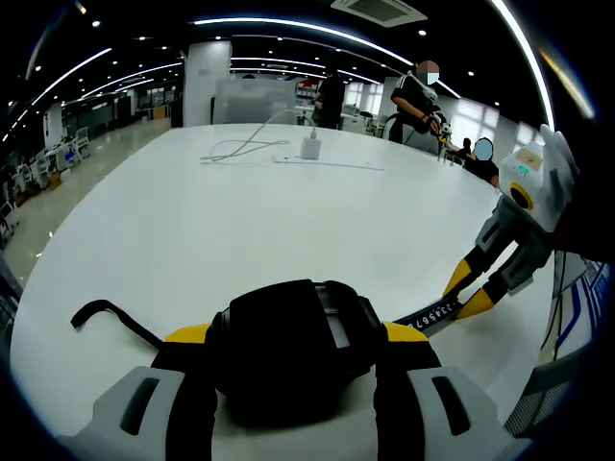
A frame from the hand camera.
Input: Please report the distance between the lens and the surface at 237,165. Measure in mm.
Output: That's 397 mm.
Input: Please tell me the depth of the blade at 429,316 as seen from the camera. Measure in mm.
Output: Looks like 150 mm.
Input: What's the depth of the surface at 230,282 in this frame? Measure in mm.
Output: About 173 mm.
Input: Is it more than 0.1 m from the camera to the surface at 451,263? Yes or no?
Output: Yes.
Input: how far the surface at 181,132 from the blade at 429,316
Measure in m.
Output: Around 0.991 m, point to point.
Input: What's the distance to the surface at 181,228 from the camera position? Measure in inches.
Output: 8.7 in, roughly.
